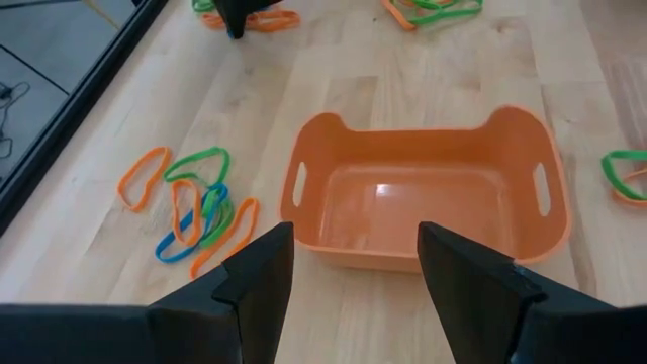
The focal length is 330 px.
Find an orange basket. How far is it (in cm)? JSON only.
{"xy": [394, 178], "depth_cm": 25.4}
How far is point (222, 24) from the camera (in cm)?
43.4
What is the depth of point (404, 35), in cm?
34.4
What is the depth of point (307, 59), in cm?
35.9
